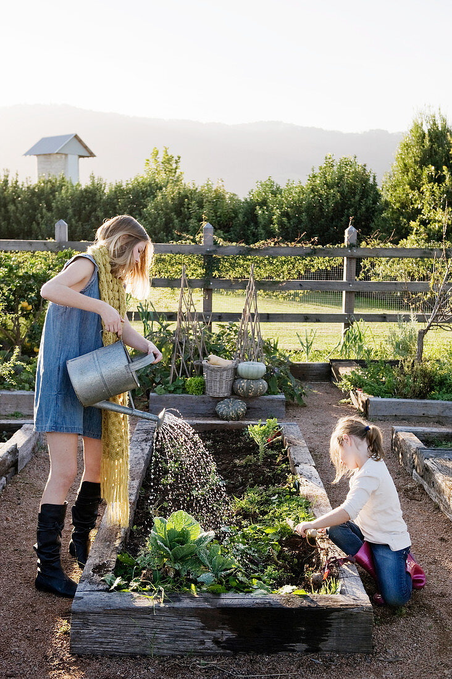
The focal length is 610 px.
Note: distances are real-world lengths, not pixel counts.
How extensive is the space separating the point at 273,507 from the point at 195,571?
2.85 ft

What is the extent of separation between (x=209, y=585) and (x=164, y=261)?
19.4 feet

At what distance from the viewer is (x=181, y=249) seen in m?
7.58

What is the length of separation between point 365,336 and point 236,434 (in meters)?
3.54

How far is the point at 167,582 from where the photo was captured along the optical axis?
2291mm

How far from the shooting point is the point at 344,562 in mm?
2451

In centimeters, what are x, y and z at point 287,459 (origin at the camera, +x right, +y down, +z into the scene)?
(39, 76, 388)

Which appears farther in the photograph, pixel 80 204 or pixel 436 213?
pixel 80 204

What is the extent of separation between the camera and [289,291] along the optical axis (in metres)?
7.87

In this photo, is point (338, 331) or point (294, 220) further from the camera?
point (294, 220)

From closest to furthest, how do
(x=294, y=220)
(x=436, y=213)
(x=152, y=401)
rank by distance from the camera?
(x=152, y=401), (x=436, y=213), (x=294, y=220)

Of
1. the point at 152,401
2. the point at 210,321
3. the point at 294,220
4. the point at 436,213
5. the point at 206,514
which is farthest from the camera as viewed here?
the point at 294,220

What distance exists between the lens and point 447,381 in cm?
566

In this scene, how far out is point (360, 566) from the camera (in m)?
2.72

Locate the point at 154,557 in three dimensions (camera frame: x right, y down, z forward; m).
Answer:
(-0.28, 0.84, 2.36)

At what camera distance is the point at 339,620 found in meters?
2.15

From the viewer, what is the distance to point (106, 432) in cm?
269

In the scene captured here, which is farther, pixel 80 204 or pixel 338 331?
pixel 80 204

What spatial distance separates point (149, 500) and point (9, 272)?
365 cm

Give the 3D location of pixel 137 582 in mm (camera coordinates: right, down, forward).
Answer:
(-329, 901, 2279)

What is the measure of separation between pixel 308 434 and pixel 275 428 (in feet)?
2.63

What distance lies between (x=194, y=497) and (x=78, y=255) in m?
1.50

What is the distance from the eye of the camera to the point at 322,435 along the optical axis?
496 centimetres
